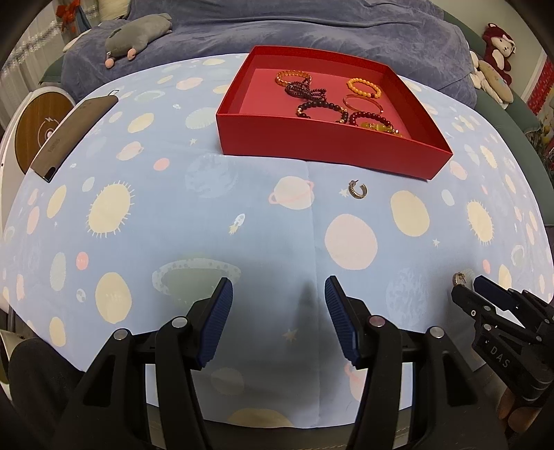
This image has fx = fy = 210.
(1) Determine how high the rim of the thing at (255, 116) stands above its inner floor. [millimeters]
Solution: 50 mm
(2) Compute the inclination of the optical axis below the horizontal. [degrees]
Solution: 64 deg
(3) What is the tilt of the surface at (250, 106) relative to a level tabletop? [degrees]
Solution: 2 deg
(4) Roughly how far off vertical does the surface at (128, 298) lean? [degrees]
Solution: 90 deg
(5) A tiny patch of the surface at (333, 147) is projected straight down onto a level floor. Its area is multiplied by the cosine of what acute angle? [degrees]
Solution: 89 deg
